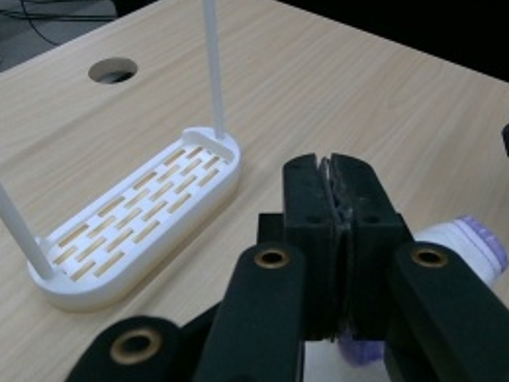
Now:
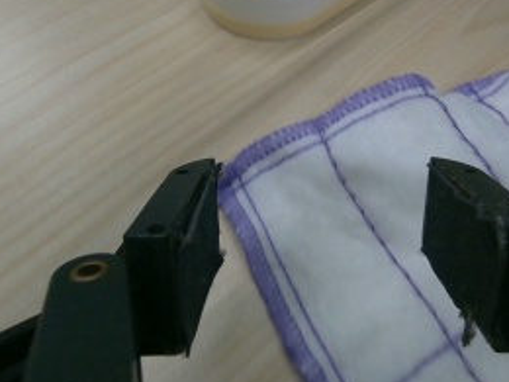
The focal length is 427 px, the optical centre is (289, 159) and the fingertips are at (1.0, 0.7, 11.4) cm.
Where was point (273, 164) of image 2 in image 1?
out of view
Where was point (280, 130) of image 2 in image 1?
out of view
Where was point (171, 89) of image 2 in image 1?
[5, 379]
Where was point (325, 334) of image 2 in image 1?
out of view
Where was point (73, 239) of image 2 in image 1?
out of view
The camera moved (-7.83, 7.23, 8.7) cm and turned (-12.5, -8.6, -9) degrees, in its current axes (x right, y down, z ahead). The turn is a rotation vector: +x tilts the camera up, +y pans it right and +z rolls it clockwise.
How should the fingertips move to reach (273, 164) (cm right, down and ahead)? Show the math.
In image 1: out of view, so can't triangulate
Depth ~ 16.3 cm
Right of the camera = (x - centre x) * depth / focal length = (273 - 289) * 16.3 / 427 = -0.6 cm
Down from the camera = (y - centre y) * depth / focal length = (164 - 159) * 16.3 / 427 = 0.2 cm
Offset = (right, down, depth) - fingertips = (-0.6, 0.2, 16.3) - (1.0, 0.7, 11.4) = (-1.6, -0.5, 4.9) cm
Between the fingers? no
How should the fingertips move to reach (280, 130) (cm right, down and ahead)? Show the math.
In image 1: out of view, so can't triangulate
Depth ~ 17.2 cm
Right of the camera = (x - centre x) * depth / focal length = (280 - 289) * 17.2 / 427 = -0.4 cm
Down from the camera = (y - centre y) * depth / focal length = (130 - 159) * 17.2 / 427 = -1.2 cm
Offset = (right, down, depth) - fingertips = (-0.4, -1.2, 17.2) - (1.0, 0.7, 11.4) = (-1.4, -1.9, 5.8) cm
Between the fingers? no
